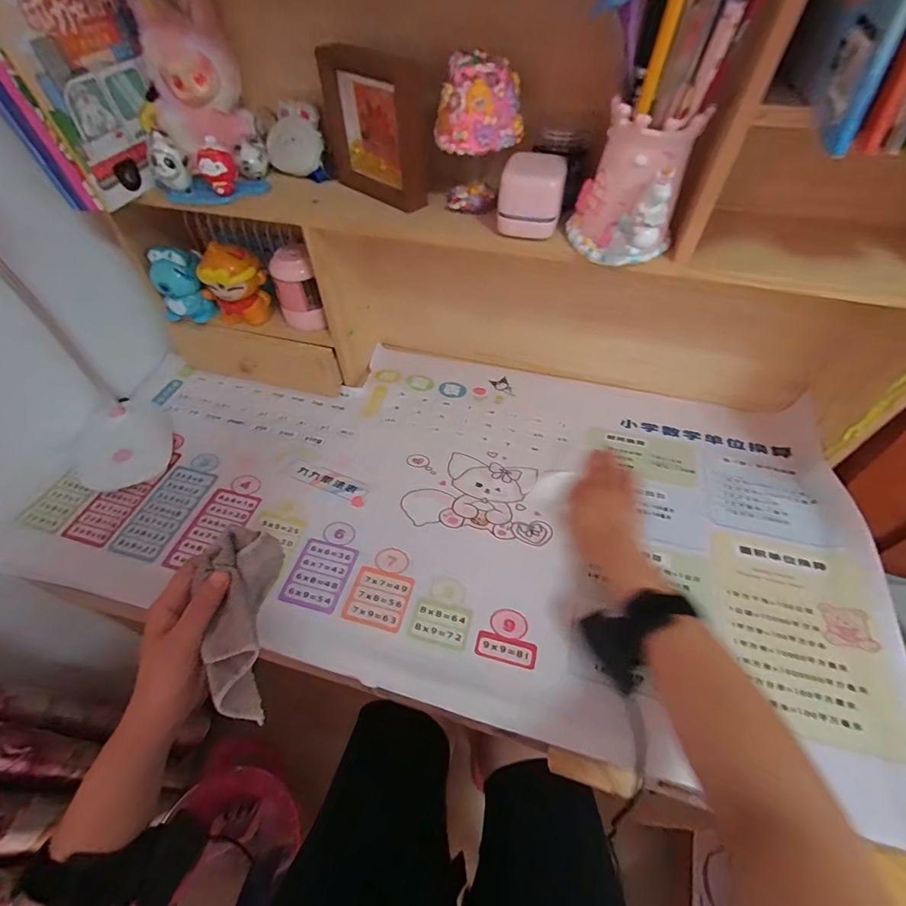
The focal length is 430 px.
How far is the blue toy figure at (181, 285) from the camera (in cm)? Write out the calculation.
Endpoints: (169, 247), (197, 324)
Real size ≈ 11.5 cm
Size in pixels = √((197 − 169)² + (324 − 247)²) = 82 px
Depth = focal length × real size ÷ size in pixels = 430 × 11.5 ÷ 82 = 60.3 cm
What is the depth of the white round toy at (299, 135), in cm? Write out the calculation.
Endpoints: (295, 101), (295, 177)
Real size ≈ 8.9 cm
Size in pixels = 177 − 101 = 76 px
Depth = focal length × real size ÷ size in pixels = 430 × 8.9 ÷ 76 = 50.4 cm
